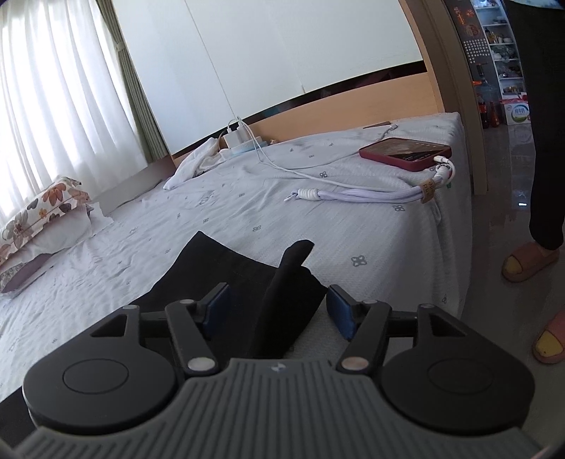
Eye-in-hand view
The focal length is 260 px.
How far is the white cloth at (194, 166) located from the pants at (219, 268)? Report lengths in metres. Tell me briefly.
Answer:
0.868 metres
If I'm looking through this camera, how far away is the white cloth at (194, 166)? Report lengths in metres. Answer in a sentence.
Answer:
Its depth is about 1.018 metres.
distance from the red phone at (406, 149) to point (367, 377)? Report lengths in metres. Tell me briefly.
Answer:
approx 0.354 metres
